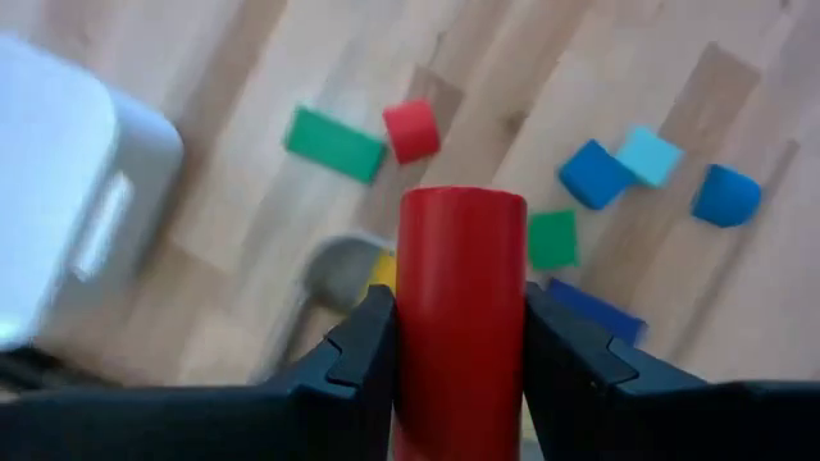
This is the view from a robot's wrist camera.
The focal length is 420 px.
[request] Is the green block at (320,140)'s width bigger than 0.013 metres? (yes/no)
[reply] yes
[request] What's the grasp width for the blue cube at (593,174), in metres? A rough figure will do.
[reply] 0.04 metres
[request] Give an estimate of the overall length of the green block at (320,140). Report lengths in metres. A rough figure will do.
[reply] 0.06 metres
